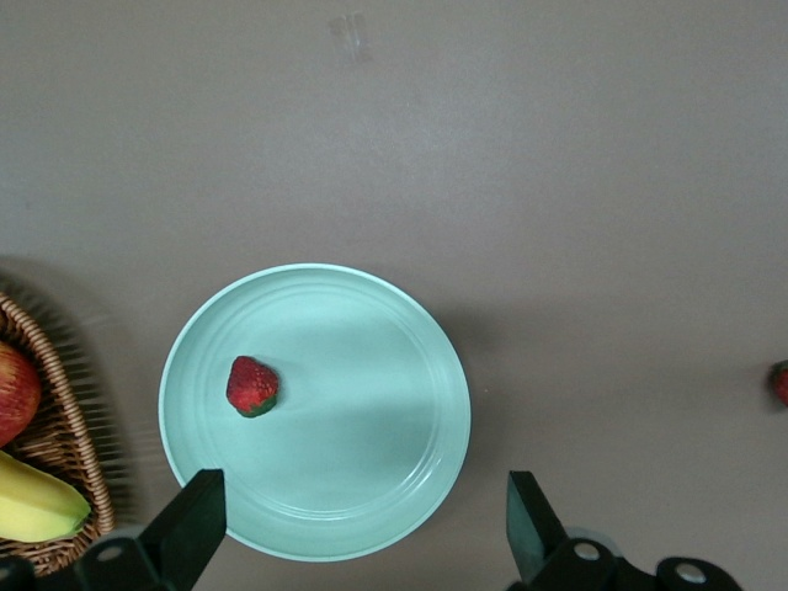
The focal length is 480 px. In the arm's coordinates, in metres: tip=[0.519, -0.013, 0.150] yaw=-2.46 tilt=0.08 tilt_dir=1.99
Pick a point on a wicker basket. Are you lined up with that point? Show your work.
Wicker basket: pixel (56, 443)
Spot straight below the gripper: (387, 356)
Gap right in the picture ≈ -0.229 m
Gap up in the picture ≈ -0.058 m
Picture right, in the arm's axes = (cos(yaw), sin(yaw)) = (cos(-2.46), sin(-2.46)) = (-0.777, -0.630)
Picture up, in the arm's axes = (-sin(yaw), cos(yaw)) = (0.630, -0.777)
Move = gap right * picture right + gap up * picture up = -0.229 * (-0.777, -0.630) + (-0.058) * (0.630, -0.777) = (0.141, 0.189) m
Target = tip + move = (0.519, -0.013) + (0.141, 0.189) = (0.660, 0.176) m
Length of the move = sqrt(0.141^2 + 0.189^2) = 0.236 m
Lined up (within 0.02 m)? 0.236 >= 0.02, so no
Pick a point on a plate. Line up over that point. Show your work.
Plate: pixel (353, 458)
Spot straight below the gripper: (387, 356)
Gap right in the picture ≈ -0.025 m
Gap up in the picture ≈ -0.072 m
Picture right, in the arm's axes = (cos(yaw), sin(yaw)) = (cos(-2.46), sin(-2.46)) = (-0.777, -0.630)
Picture up, in the arm's axes = (-sin(yaw), cos(yaw)) = (0.630, -0.777)
Move = gap right * picture right + gap up * picture up = -0.025 * (-0.777, -0.630) + (-0.072) * (0.630, -0.777) = (-0.026, 0.072) m
Target = tip + move = (0.519, -0.013) + (-0.026, 0.072) = (0.493, 0.059) m
Length of the move = sqrt((-0.026)^2 + 0.072^2) = 0.077 m
Lined up before moving (within 0.02 m)? 0.077 >= 0.02, so no
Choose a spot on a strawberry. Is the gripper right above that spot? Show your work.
Strawberry: pixel (253, 384)
Spot straight below the gripper: (387, 356)
Gap right in the picture ≈ -0.082 m
Gap up in the picture ≈ -0.009 m
Picture right, in the arm's axes = (cos(yaw), sin(yaw)) = (cos(-2.46), sin(-2.46)) = (-0.777, -0.630)
Picture up, in the arm's axes = (-sin(yaw), cos(yaw)) = (0.630, -0.777)
Move = gap right * picture right + gap up * picture up = -0.082 * (-0.777, -0.630) + (-0.009) * (0.630, -0.777) = (0.058, 0.059) m
Target = tip + move = (0.519, -0.013) + (0.058, 0.059) = (0.577, 0.046) m
Length of the move = sqrt(0.058^2 + 0.059^2) = 0.083 m
Lined up (within 0.02 m)? 0.083 >= 0.02, so no
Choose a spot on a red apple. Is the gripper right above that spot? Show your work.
Red apple: pixel (20, 384)
Spot straight below the gripper: (387, 356)
Gap right in the picture ≈ -0.218 m
Gap up in the picture ≈ -0.004 m
Picture right, in the arm's axes = (cos(yaw), sin(yaw)) = (cos(-2.46), sin(-2.46)) = (-0.777, -0.630)
Picture up, in the arm's axes = (-sin(yaw), cos(yaw)) = (0.630, -0.777)
Move = gap right * picture right + gap up * picture up = -0.218 * (-0.777, -0.630) + (-0.004) * (0.630, -0.777) = (0.167, 0.140) m
Target = tip + move = (0.519, -0.013) + (0.167, 0.140) = (0.686, 0.127) m
Length of the move = sqrt(0.167^2 + 0.140^2) = 0.218 m
Lined up (within 0.02 m)? 0.218 >= 0.02, so no
